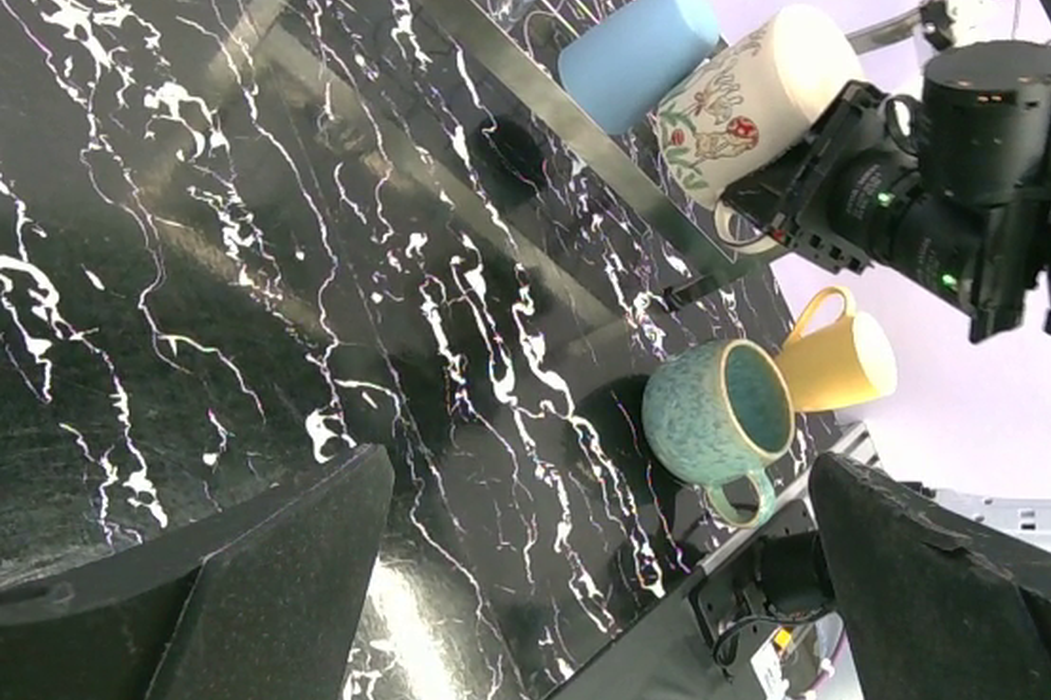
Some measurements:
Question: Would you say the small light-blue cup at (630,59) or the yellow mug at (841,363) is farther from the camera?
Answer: The yellow mug is more distant.

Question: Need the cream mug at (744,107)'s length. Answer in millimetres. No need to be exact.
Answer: It's about 139 mm long.

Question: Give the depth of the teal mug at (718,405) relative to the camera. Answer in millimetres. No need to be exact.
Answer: It's 516 mm away.

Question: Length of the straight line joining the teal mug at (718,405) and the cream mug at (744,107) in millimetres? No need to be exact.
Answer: Best guess: 197 mm.

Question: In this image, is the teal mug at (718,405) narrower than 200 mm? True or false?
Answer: true

